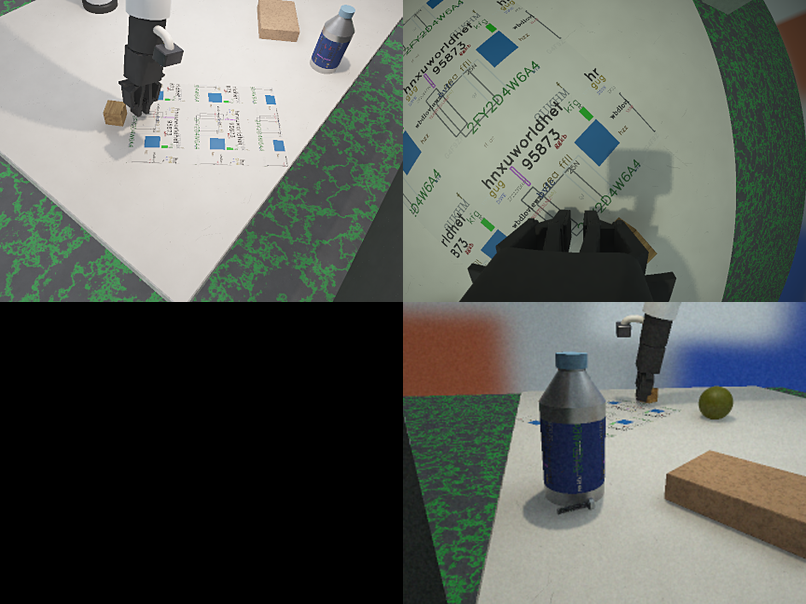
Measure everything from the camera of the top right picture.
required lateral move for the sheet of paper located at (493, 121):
left
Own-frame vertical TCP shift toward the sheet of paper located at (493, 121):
up
